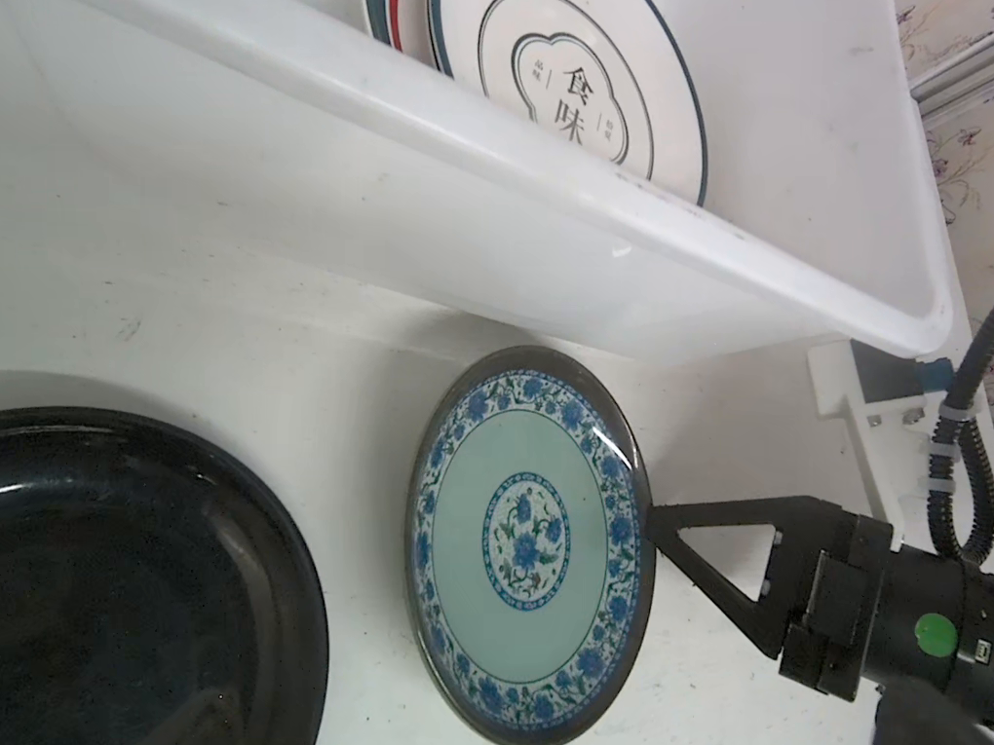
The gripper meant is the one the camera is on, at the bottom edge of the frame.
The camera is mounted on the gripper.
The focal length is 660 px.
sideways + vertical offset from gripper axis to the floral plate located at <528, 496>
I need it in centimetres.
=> 1.6cm left, 9.1cm down
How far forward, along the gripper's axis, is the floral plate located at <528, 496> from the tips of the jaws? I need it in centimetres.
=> About 16.1cm
